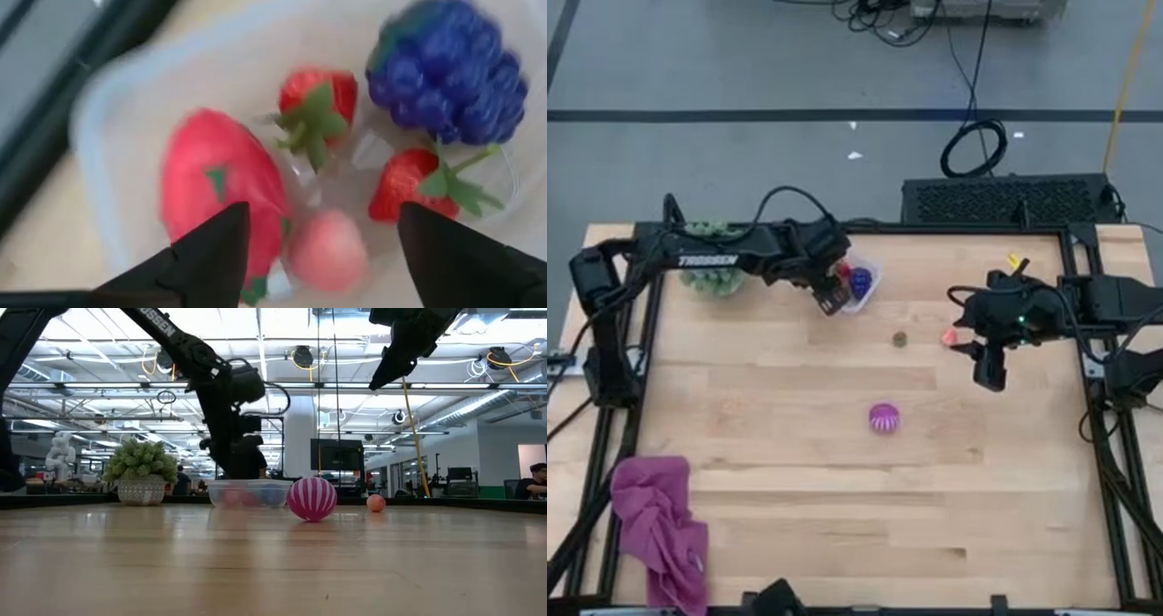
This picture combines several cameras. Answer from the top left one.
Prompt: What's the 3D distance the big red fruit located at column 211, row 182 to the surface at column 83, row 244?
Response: Around 10.2 centimetres

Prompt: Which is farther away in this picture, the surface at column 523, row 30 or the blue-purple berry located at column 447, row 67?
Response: The surface at column 523, row 30

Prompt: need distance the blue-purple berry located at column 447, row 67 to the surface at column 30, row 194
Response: Around 20.1 centimetres

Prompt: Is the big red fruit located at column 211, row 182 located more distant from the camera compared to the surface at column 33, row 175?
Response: Nope

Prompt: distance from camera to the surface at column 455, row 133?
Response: Around 12.2 centimetres

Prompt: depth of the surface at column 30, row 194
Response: Around 18.5 centimetres

